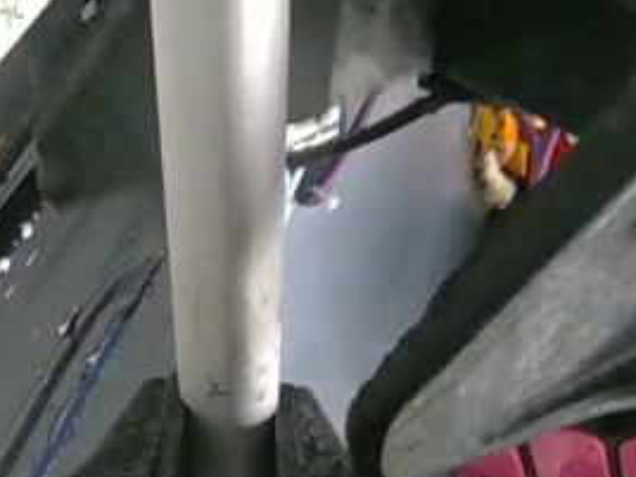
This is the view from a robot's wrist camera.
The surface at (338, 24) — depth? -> The camera is 16.1 centimetres from the surface at (338, 24).
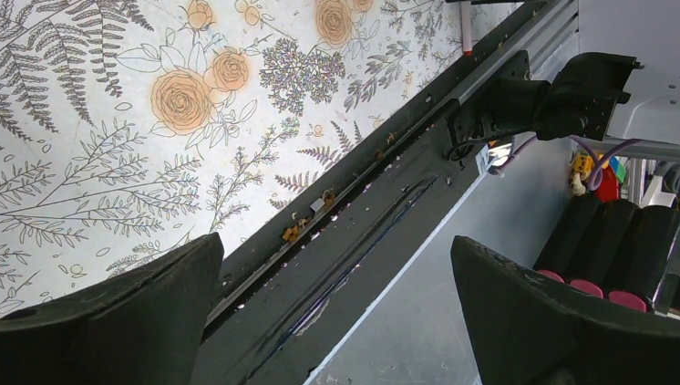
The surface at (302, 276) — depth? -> The camera is 35.4 centimetres from the surface at (302, 276).
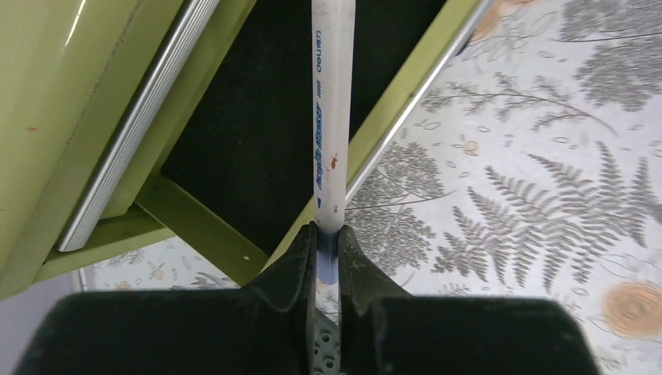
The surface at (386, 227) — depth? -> The camera is 26.5 centimetres from the surface at (386, 227).
